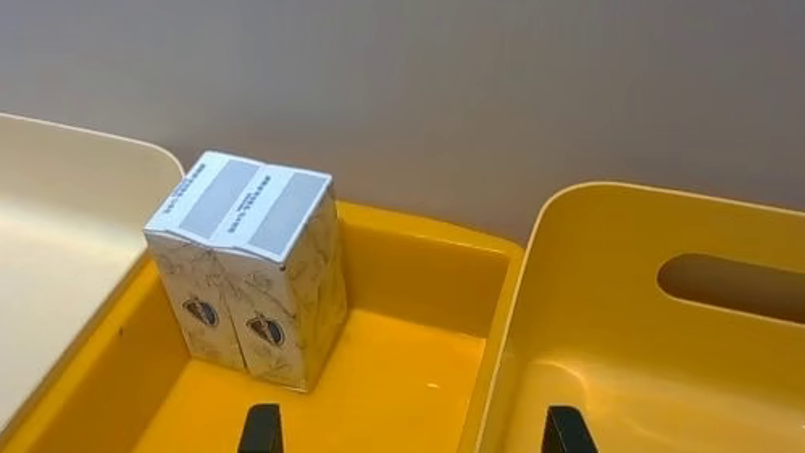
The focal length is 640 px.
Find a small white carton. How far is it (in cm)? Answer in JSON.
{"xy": [246, 239], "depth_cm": 27.1}
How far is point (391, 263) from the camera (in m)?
0.341
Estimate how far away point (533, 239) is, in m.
0.253
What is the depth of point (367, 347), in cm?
35.9
